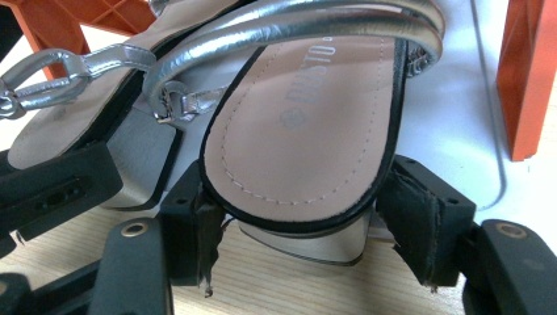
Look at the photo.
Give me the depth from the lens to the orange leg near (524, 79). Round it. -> I'd estimate 4 inches.
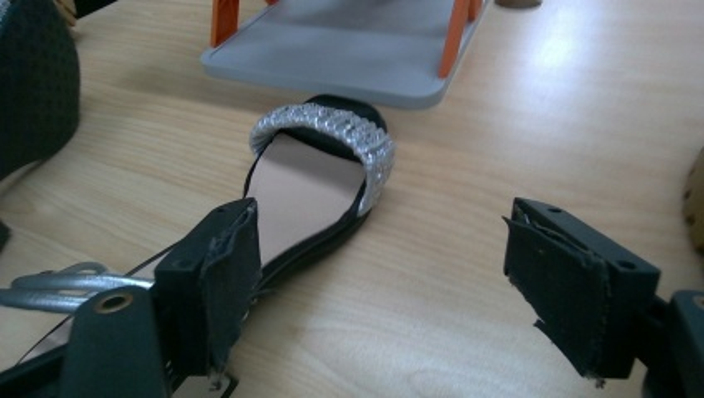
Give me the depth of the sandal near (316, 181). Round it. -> I'd estimate 8 inches.
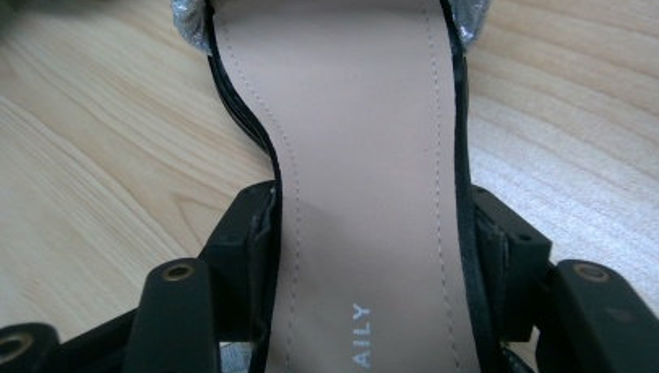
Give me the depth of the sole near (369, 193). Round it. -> I'd estimate 3 inches.
